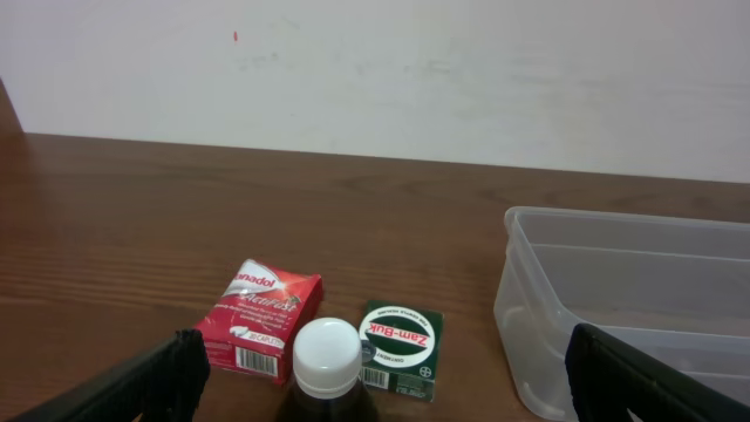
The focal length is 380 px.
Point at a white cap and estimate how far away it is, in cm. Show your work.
Location: (326, 341)
Edge pixels: (327, 318), (327, 399)
Size in pixels = 399 − 318 = 81 px
Physical size ≈ 3.4 cm
Depth = focal length × physical size ÷ size in pixels = 380 × 3.4 ÷ 81 = 16.0 cm
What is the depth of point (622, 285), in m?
0.338
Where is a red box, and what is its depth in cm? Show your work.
Location: (272, 298)
Edge pixels: (234, 369), (277, 270)
Size in pixels = √((277 − 234)² + (369 − 270)²) = 108 px
Physical size ≈ 8.0 cm
Depth = focal length × physical size ÷ size in pixels = 380 × 8.0 ÷ 108 = 28.1 cm
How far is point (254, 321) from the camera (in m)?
0.268
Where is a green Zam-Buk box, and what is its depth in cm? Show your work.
Location: (400, 328)
Edge pixels: (390, 391), (408, 308)
Size in pixels = √((408 − 390)² + (391 − 308)²) = 85 px
Physical size ≈ 6.3 cm
Depth = focal length × physical size ÷ size in pixels = 380 × 6.3 ÷ 85 = 28.2 cm
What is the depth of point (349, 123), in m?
0.596
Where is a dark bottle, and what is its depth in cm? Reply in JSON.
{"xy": [326, 396], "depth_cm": 16.5}
